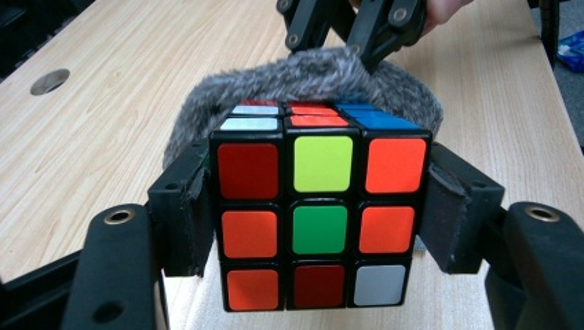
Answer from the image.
Is the cube located at (320, 212) less than 5 centimeters out from the lens? Return a boolean.
false
What's the camera depth reading for the spot at pixel (47, 182)?
Maybe 25.9 centimeters.
Between the spot at pixel (413, 129) and the spot at pixel (210, 29), what's closest to the camera?
Looks like the spot at pixel (413, 129).
